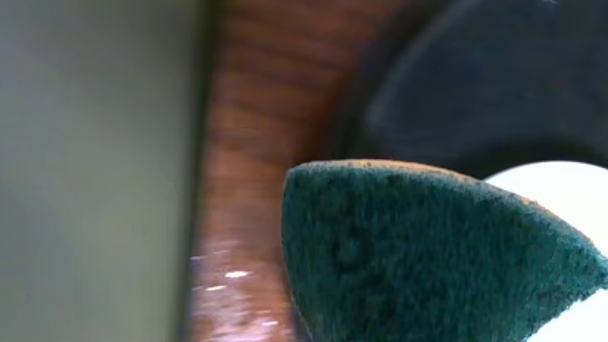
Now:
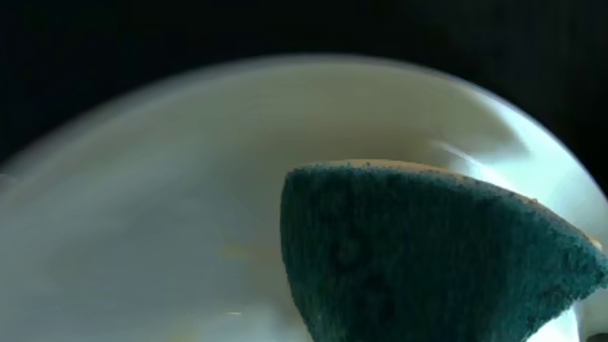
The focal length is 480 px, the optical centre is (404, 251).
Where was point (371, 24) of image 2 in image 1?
[567, 144]
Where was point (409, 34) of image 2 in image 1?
[583, 149]
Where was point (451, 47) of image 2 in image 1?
[601, 156]
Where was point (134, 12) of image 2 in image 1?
[476, 136]
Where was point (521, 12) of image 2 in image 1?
out of view
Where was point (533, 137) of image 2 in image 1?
out of view
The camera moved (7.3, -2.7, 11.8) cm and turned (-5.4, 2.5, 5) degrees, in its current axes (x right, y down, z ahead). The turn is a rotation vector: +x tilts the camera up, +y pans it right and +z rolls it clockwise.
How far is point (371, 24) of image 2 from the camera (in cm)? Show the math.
Same point in image 1: (567, 144)
Lens distortion: small
Without the rotation = (567, 144) rotated by (5.4, -2.5, -5) degrees = (536, 84)
Shift in x = 536 − 371 = 165 px
Pixels from centre = 536 − 404 = 132 px
Depth = (focal length × move right − pixels from centre × move ahead) ÷ shift = (480 × 7.3 − 132 × 11.8) ÷ 165 = (3504 − 1557.6) ÷ 165 = 1946.4 ÷ 165 = 11.8 cm
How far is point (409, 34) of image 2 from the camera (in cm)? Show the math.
Same point in image 1: (583, 149)
Lens distortion: small
Without the rotation = (583, 149) rotated by (5.4, -2.5, -5) degrees = (552, 88)
Shift in x = 552 − 409 = 143 px
Pixels from centre = 552 − 404 = 148 px
Depth = (focal length × move right − pixels from centre × move ahead) ÷ shift = (480 × 7.3 − 148 × 11.8) ÷ 143 = (3504 − 1746.4) ÷ 143 = 1757.6 ÷ 143 = 12.3 cm
